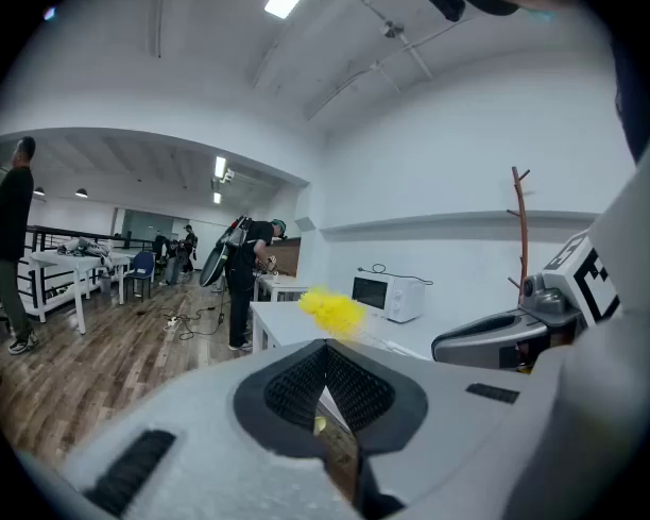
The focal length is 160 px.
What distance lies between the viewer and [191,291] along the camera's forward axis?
2.797 meters

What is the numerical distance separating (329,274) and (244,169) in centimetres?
326.1

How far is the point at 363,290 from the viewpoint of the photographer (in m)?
1.015

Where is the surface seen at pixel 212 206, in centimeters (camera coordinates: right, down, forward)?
(-360.5, -172.1, 441.0)

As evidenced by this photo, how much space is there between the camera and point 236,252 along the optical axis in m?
1.396

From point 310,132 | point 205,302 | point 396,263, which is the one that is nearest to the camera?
point 396,263

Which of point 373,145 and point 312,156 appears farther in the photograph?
point 312,156

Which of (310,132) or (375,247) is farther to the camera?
(310,132)

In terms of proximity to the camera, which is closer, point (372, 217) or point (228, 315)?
point (372, 217)

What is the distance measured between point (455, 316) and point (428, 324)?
0.321 meters

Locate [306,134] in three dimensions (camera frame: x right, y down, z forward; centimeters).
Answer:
(-26.7, -183.4, 198.5)

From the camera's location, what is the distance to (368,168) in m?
1.545

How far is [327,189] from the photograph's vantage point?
6.745 ft

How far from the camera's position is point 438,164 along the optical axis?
0.985 m

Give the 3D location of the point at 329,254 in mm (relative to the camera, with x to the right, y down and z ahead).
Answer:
(62, -70, 2082)

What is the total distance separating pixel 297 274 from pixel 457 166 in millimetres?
2147

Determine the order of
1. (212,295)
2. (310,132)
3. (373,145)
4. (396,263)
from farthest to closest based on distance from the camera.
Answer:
(212,295), (310,132), (373,145), (396,263)

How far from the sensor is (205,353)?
1.203 meters

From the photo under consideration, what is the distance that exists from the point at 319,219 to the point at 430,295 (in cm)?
155.7

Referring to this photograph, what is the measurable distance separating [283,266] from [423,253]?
243.0 centimetres

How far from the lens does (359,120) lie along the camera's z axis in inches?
67.63

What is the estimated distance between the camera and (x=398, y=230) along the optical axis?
4.491 ft

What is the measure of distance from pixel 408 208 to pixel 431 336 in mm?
951
